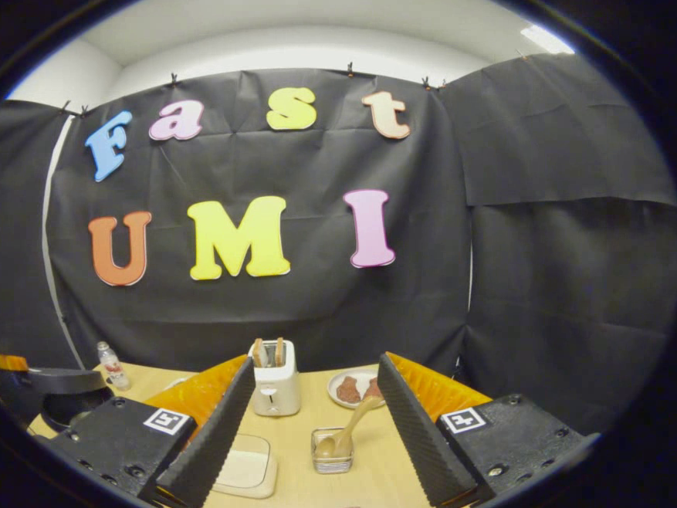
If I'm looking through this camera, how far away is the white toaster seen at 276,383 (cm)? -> approx. 47.4 cm
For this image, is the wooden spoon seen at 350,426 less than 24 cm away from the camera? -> no
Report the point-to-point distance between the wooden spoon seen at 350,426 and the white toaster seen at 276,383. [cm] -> approx. 20.7 cm
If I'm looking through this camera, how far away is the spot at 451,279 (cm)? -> approx. 96.6 cm
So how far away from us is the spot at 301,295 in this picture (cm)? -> approx. 84.2 cm
